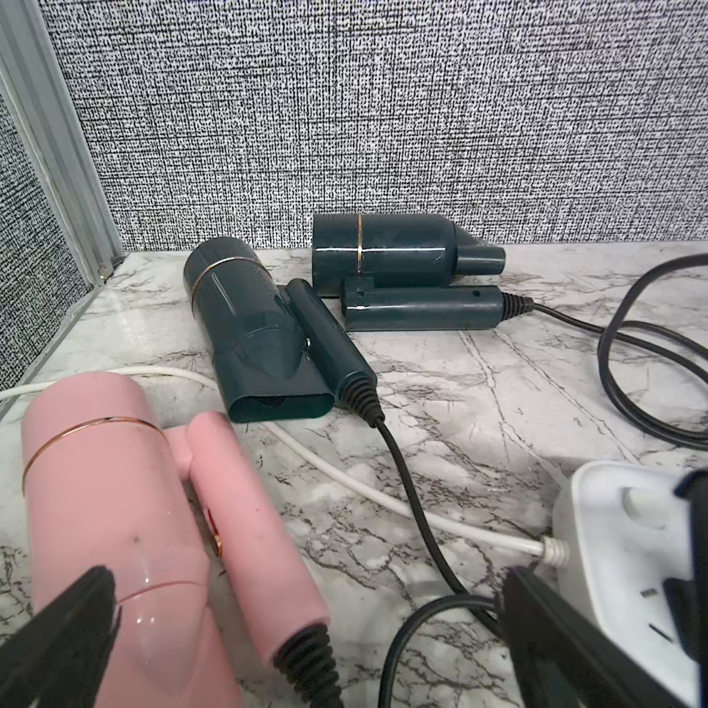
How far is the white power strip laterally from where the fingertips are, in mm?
Roughly 140 mm right for the white power strip.

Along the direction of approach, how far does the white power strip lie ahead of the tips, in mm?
Around 64 mm to go.

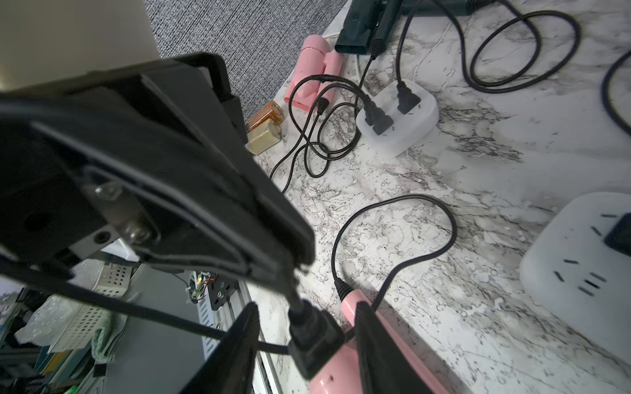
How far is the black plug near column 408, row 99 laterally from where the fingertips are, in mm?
Roughly 136 mm right for the black plug near column 408, row 99.

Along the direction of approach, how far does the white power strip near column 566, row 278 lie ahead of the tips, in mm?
Around 63 mm to go.

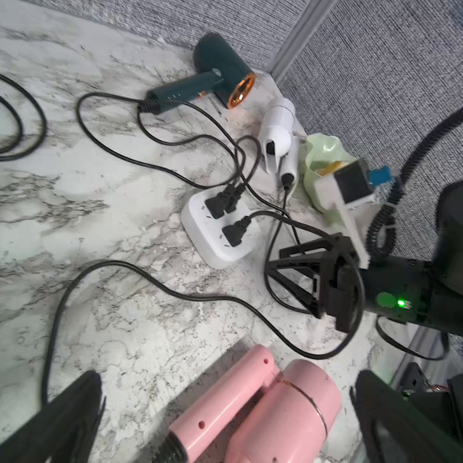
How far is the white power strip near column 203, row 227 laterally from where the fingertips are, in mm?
Roughly 23 mm left for the white power strip near column 203, row 227.

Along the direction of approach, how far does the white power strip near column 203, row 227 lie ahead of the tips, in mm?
Around 221 mm to go.

